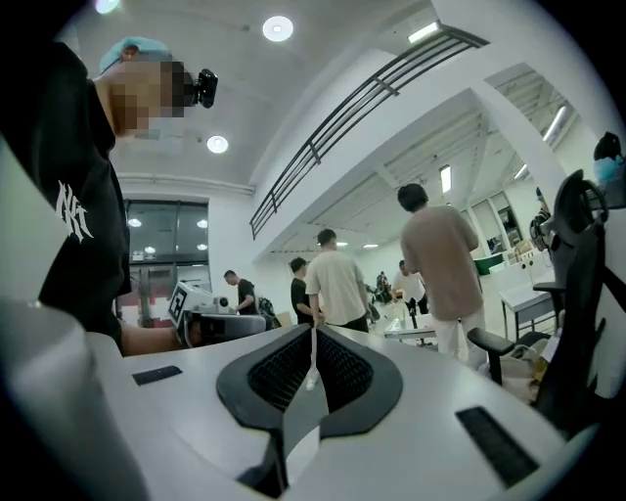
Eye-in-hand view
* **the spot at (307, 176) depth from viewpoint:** 2.22 m
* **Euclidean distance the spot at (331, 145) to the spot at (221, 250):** 3.70 m
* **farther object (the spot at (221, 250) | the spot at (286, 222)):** the spot at (221, 250)
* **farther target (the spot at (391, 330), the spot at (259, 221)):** the spot at (259, 221)
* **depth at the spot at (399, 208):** 3.43 m
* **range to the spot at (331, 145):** 1.94 m
